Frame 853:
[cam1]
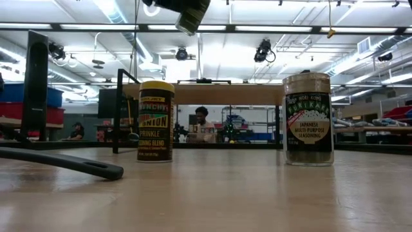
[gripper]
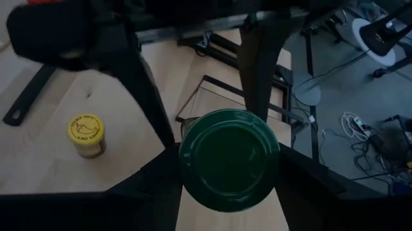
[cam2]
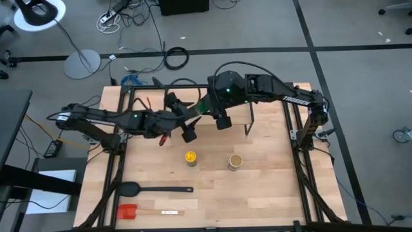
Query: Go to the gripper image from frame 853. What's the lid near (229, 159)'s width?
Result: 43 millimeters
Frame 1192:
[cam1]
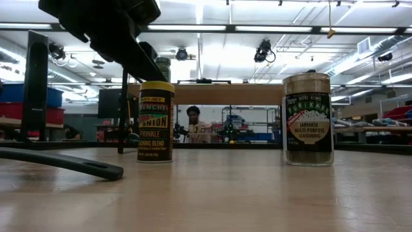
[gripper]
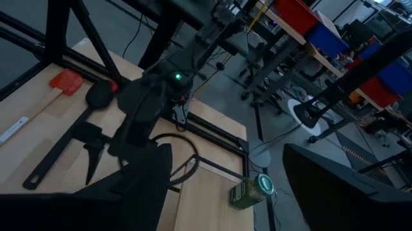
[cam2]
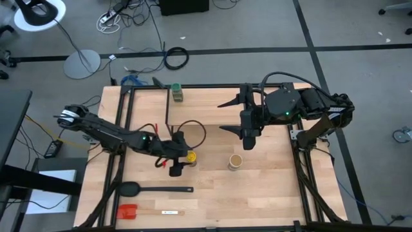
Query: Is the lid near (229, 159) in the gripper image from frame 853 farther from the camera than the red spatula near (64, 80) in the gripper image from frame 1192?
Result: No
